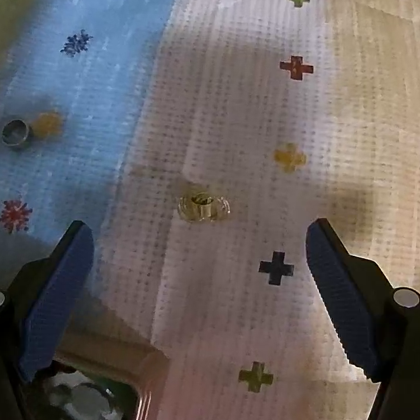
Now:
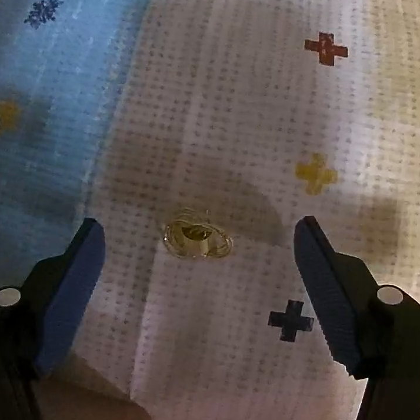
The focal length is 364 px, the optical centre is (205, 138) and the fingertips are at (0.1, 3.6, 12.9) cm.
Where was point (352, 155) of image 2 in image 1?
[316, 143]
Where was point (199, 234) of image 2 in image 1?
[203, 201]
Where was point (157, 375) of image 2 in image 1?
[173, 318]
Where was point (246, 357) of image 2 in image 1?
[243, 299]
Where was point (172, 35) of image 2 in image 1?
[180, 62]
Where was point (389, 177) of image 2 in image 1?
[346, 159]
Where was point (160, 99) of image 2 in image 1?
[173, 109]
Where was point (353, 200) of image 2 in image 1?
[320, 176]
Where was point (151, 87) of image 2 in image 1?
[165, 101]
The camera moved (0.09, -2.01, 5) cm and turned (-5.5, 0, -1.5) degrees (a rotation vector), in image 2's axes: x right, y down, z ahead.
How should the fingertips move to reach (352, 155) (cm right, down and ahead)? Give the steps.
In image 1: (316, 143)
Lens distortion: noticeable, but triangulation still works here
With the camera's turn undone = (316, 143) rotated by (5.5, 0, 1.5) degrees = (317, 111)
Shift in y = 111 - 155 = -44 px
Pixels from centre = 111 - 138 = -27 px
Depth = (focal length * move down - pixels from centre * move ahead) / shift = (364 * (-2.01) - (-27) * 5) / (-44) = (-731.64 - (-135)) / (-44) = -596.64 / (-44) = 13.6 cm
Right of the camera: about 5.8 cm
Down from the camera: about 0.7 cm
Offset = (right, down, depth) - fingertips = (5.8, 0.7, 13.6) - (0.1, 3.6, 12.9) = (5.7, -2.9, 0.7) cm
Between the fingers? no
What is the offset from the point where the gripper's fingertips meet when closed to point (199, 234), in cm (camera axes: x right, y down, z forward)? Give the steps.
In image 1: (203, 201)
Lens distortion: small
With the camera's turn undone = (203, 201) rotated by (5.5, 0, 1.5) degrees = (202, 165)
Shift in y = 165 - 234 = -69 px
Pixels from centre = 165 - 138 = 27 px
Depth = (focal length * move down - pixels from centre * move ahead) / shift = (364 * (-2.01) - 27 * 5) / (-69) = (-731.64 - 135) / (-69) = -866.64 / (-69) = 12.6 cm
Right of the camera = (x - centre x) * depth / focal length = (199 - 205) * 12.6 / 364 = -0.2 cm
Down from the camera = (y - centre y) * depth / focal length = (234 - 138) * 12.6 / 364 = 3.3 cm
Offset = (right, down, depth) - fingertips = (-0.2, 3.3, 12.6) - (0.1, 3.6, 12.9) = (-0.3, -0.3, -0.3) cm
Between the fingers? yes
